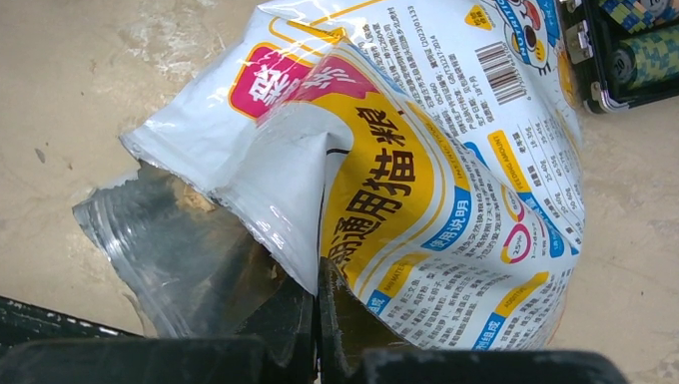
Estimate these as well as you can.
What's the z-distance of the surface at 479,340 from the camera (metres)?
0.196
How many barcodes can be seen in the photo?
One
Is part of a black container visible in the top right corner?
Yes, part of one is.
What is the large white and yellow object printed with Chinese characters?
It is a plastic bag of cat food.
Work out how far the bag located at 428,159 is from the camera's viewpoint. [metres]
0.164
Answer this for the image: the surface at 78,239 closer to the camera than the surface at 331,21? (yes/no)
no
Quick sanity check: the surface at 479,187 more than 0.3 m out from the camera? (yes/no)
no
